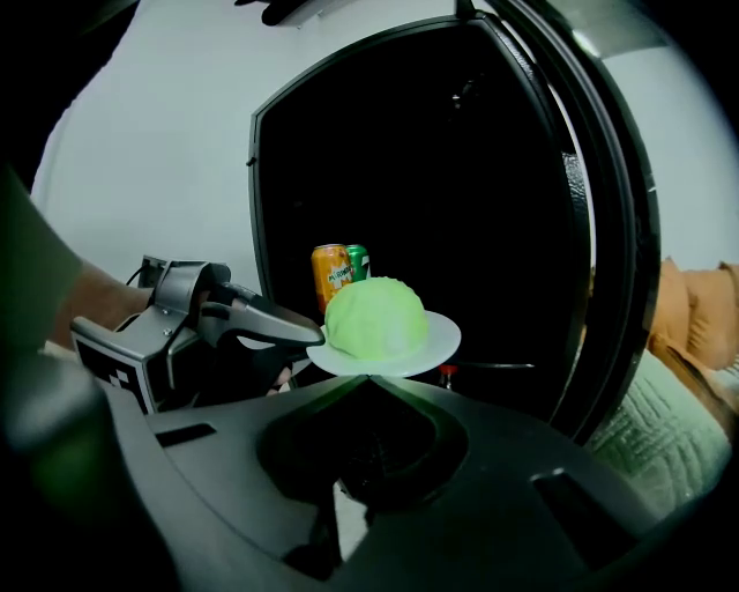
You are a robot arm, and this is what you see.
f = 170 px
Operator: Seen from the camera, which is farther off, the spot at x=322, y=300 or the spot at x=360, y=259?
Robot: the spot at x=360, y=259
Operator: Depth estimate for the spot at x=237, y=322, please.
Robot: 99 millimetres
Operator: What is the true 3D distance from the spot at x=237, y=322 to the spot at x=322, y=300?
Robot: 165 millimetres
